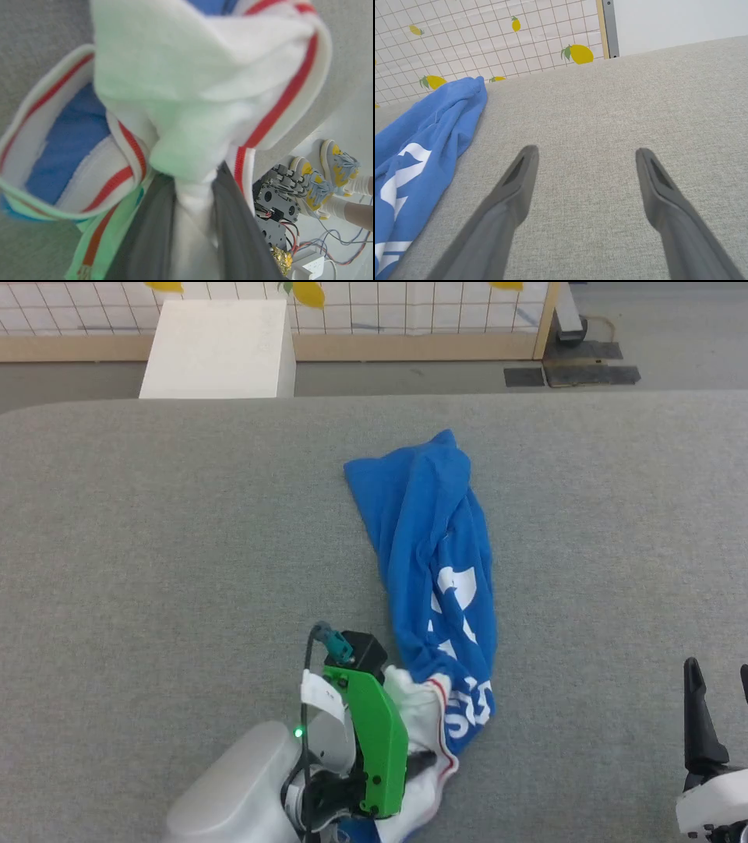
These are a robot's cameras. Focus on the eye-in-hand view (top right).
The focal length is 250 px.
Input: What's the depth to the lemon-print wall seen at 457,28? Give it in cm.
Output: 87.5cm, roughly.
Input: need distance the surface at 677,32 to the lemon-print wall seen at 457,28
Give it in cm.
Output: 88.9cm
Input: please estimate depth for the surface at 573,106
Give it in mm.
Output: Roughly 308mm from the viewpoint.
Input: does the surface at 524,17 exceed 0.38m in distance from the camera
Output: yes
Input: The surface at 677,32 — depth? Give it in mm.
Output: Looks like 1024mm.
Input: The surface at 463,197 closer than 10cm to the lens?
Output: no
